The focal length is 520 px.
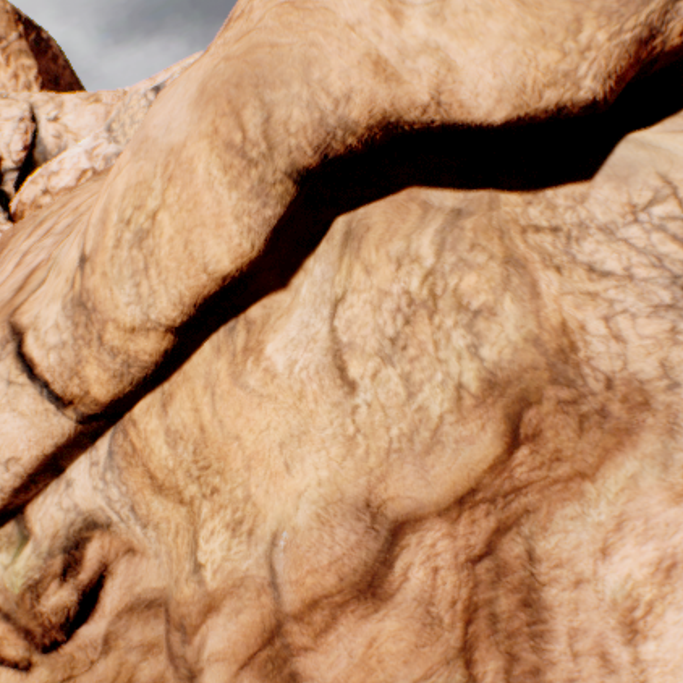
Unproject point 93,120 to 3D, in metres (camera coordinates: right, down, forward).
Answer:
(-19.30, -16.86, 40.17)

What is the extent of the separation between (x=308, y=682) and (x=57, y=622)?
12.3 feet

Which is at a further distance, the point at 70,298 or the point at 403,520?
the point at 70,298

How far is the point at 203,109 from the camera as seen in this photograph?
19.8ft

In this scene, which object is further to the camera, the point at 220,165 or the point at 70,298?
the point at 70,298

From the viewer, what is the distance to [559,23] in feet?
19.3

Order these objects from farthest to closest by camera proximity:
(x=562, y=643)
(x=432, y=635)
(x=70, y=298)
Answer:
(x=70, y=298) → (x=432, y=635) → (x=562, y=643)

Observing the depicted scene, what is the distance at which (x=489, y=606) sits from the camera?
5.91 m

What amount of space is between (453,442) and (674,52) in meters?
5.08

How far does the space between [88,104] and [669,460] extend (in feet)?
152

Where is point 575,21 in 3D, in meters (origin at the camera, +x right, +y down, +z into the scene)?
(2.40, -3.29, 5.88)

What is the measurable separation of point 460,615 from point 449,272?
4.02 meters

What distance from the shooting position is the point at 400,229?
21.6 feet

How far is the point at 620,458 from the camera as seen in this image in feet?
17.5

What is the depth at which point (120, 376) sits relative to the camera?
6.41 m

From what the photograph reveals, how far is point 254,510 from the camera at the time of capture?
6272 mm

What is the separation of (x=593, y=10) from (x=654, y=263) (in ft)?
9.26

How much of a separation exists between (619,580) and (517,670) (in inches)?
64.5

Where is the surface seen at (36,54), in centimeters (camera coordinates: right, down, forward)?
(-3574, -3319, 6083)

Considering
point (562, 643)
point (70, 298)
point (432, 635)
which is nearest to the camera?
point (562, 643)

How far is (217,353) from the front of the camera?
658 cm

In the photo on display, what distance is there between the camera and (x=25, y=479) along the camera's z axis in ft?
22.6

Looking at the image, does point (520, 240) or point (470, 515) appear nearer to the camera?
point (470, 515)
